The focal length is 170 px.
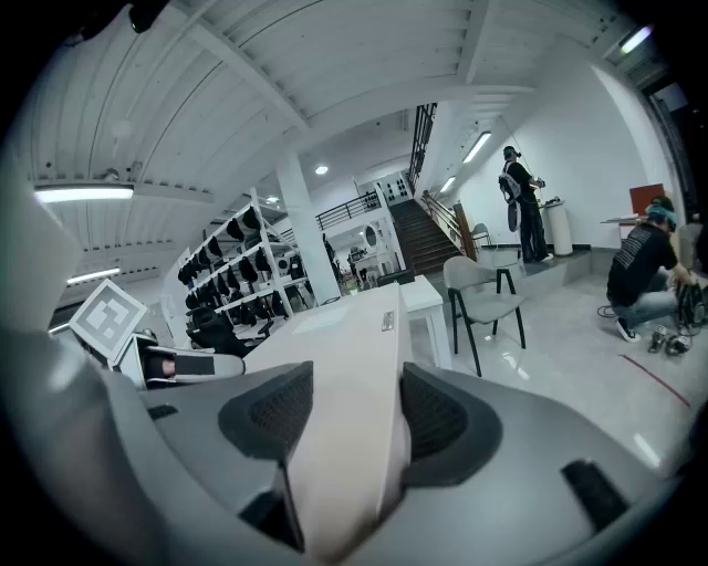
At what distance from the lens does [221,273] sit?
1691mm

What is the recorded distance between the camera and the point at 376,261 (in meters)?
3.82

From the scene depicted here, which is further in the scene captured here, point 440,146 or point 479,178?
point 479,178

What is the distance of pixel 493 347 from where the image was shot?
119.8 cm

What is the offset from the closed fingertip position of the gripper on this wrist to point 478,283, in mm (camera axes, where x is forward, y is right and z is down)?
(1146, 1054, -49)

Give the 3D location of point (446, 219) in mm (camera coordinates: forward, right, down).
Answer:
(4118, 2468, -1755)

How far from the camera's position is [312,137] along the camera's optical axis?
171.5 cm

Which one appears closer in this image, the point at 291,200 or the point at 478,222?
the point at 291,200

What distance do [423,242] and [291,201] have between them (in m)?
3.81

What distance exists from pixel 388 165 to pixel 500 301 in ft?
23.82

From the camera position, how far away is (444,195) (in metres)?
5.16

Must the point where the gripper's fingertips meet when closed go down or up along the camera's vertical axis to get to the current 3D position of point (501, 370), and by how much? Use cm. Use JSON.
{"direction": "down", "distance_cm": 61.5}

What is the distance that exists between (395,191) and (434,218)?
2536mm

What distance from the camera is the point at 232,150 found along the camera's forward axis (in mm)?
1604

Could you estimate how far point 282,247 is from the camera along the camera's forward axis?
1851 millimetres

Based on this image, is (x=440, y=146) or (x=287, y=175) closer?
(x=287, y=175)

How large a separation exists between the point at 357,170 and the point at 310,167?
1977mm

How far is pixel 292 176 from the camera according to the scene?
1771 mm

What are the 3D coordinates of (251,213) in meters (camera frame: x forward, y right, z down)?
(1.373, -1.000, -0.660)

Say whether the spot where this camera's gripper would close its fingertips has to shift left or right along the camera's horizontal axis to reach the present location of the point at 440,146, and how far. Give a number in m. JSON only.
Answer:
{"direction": "right", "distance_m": 1.807}

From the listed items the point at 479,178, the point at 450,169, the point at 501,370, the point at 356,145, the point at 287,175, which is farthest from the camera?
the point at 356,145

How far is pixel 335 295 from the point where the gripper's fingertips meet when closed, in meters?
1.93

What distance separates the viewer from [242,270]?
1.46 meters

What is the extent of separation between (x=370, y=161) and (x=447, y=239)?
4653mm

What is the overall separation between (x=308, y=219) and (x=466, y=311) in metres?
1.86

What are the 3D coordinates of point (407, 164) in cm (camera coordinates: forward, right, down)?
(603.8, 215.5, -504.1)

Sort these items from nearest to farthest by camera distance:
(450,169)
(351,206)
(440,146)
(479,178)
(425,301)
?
(425,301)
(440,146)
(479,178)
(450,169)
(351,206)
